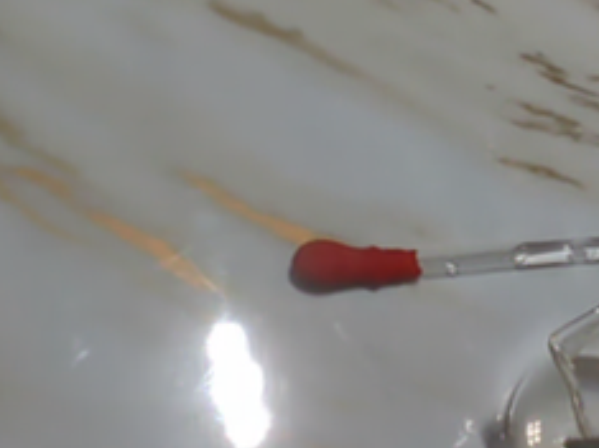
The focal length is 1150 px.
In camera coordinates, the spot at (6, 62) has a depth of 14.2 inches.
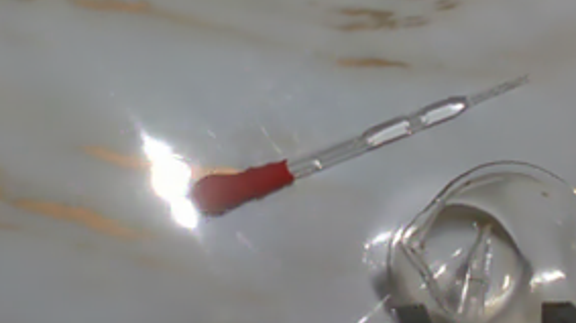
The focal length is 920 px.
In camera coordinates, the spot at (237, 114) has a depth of 13.9 inches.
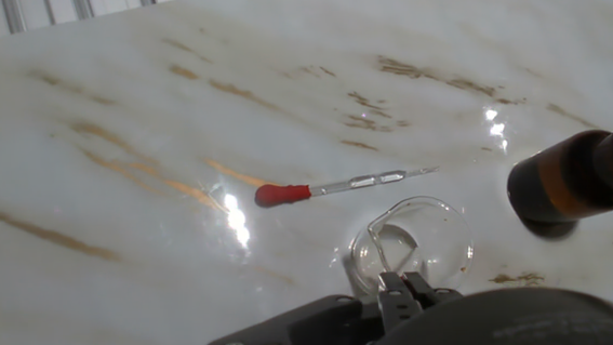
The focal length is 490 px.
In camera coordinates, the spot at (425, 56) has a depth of 15.8 inches.
